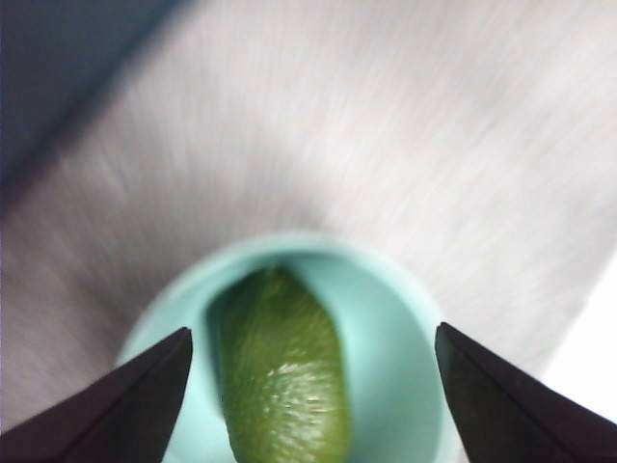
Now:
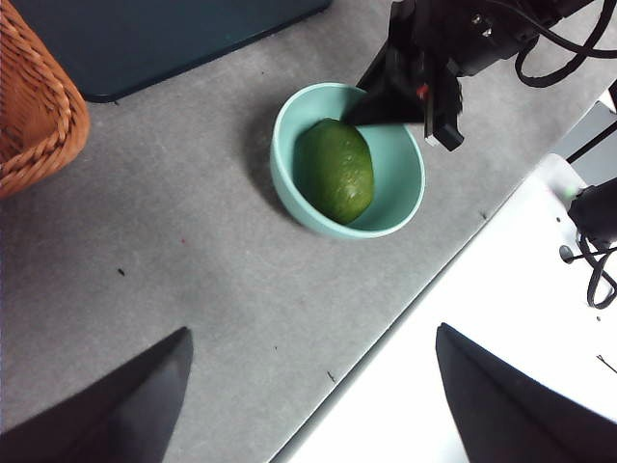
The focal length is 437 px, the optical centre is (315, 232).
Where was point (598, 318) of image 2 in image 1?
out of view
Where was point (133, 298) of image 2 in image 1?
out of view
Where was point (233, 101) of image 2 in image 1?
[77, 265]
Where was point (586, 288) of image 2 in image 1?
out of view
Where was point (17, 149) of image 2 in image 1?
out of view
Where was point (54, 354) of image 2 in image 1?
out of view
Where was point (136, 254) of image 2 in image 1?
out of view
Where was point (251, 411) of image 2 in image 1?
out of view
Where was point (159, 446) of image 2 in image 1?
on the gripper
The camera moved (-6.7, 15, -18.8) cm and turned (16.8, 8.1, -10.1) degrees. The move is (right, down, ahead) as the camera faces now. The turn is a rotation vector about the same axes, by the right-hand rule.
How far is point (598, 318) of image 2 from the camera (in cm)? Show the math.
Match in image 1: out of view, so can't triangulate
Estimated depth ≈ 44.4 cm
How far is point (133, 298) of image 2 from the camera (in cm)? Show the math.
Match in image 1: out of view, so can't triangulate
Estimated depth ≈ 27.8 cm
